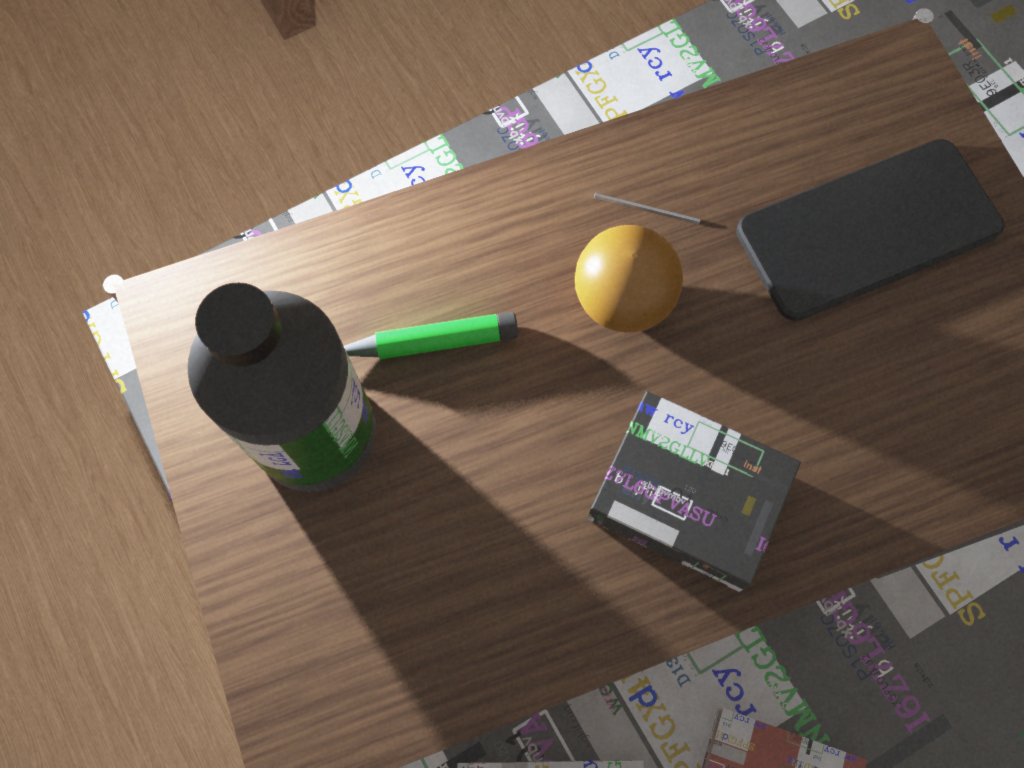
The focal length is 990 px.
I'd like the distance from the camera to the spot at (716, 719). Give it in inches. A rough figure will do.
Around 37 inches.
The ball near (628, 278) vs the spot at (753, 760): is the first one farther from the camera?
Nope.
The spot at (628, 195) vs the spot at (749, 641): is the first one nearer the camera?
Yep.
Compute the depth of the phone near (868, 229) in camera coordinates. Give it in inches. A rough figure will do.
Around 22 inches.
am i right that the spot at (886, 97) is further from camera than the spot at (572, 767)
Nope.
